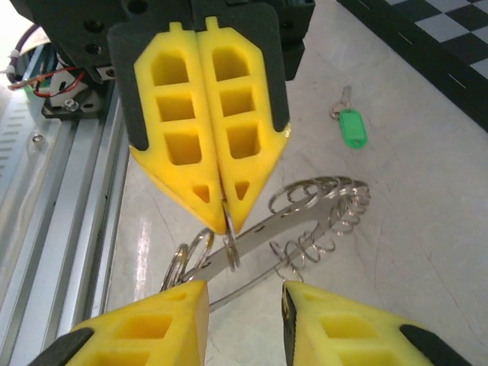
Operator: To center the chessboard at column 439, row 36 on the gripper's axis, what sideways and vertical motion is required (mm)? No need to be exact. Use signs: + is right and down.
Robot: +207, -74
Operator: Does the ray from the fingers go within 47 mm of the bright green plastic tag?
Robot: no
Operator: How deep is the bright green plastic tag relative to the fingertips, in the gripper's pointing direction (mm)? No need to be exact.
Robot: 218
